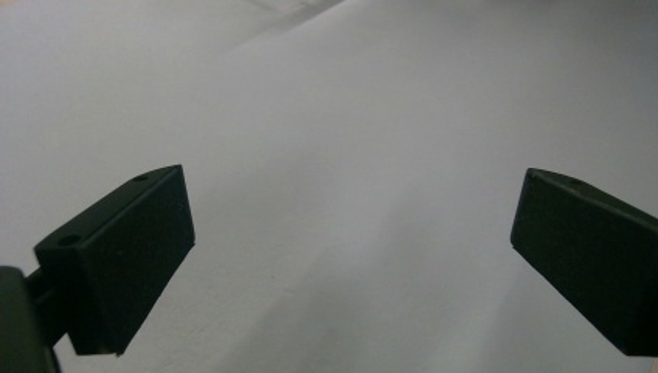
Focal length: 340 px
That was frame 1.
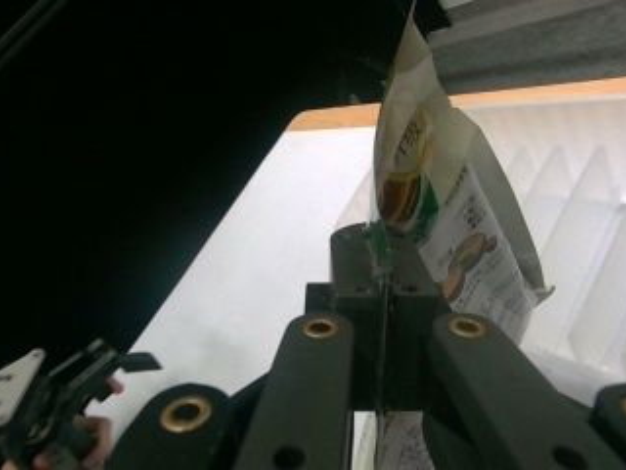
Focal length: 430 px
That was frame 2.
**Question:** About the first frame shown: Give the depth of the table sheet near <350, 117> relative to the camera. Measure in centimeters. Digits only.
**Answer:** 20.8

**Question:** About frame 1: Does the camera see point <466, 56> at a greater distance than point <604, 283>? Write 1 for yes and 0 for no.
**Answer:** 1

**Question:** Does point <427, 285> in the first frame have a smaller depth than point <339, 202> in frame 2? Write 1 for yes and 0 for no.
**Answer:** 1

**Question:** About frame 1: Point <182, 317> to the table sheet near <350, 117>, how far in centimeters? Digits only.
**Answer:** 14.0

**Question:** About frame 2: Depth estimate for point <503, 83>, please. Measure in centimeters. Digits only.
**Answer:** 141.8

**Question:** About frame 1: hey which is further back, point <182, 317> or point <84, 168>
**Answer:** point <84, 168>

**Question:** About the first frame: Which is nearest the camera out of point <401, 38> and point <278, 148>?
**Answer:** point <278, 148>

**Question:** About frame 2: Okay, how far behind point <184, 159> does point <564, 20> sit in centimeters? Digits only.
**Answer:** 32.1

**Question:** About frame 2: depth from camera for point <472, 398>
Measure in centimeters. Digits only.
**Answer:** 5.5

